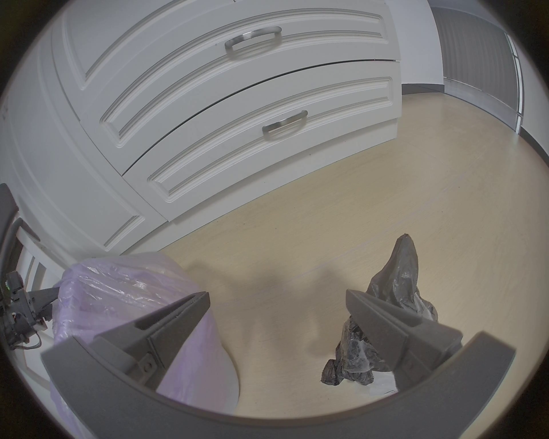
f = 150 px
Operator: distance camera the point at (304, 353)
Robot: 16.5 cm.
Operator: How long would a straight line from the point at (363, 278) to the point at (235, 213) be?
Robot: 34.8 cm.
Operator: Tell me whether the point at (363, 278) is closer to the camera than the point at (369, 241). Yes or no?
Robot: Yes.
Operator: What depth does the camera see the point at (235, 213) at?
Robot: 41.7 cm.
Operator: is the point at (212, 292) further away than 50 cm from cam
Yes or no?
Robot: No.
